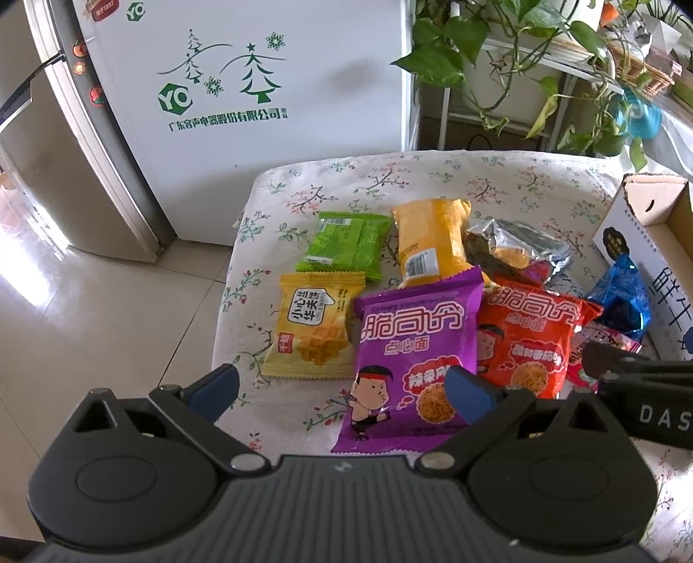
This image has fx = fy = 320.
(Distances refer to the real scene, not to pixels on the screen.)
straight-line distance the spot at (200,37) to the spot at (478,140): 701 millimetres
the spot at (194,399)-the spot at (478,140) closer to camera: the spot at (194,399)
the spot at (301,160) or the spot at (200,37) farther away: the spot at (301,160)
Distance (the spot at (301,160), the spot at (194,399)): 411 millimetres
depth at the spot at (543,533): 34 millimetres
the spot at (426,275) depth estimate: 208 millimetres
camera range to the spot at (557,517): 36 millimetres
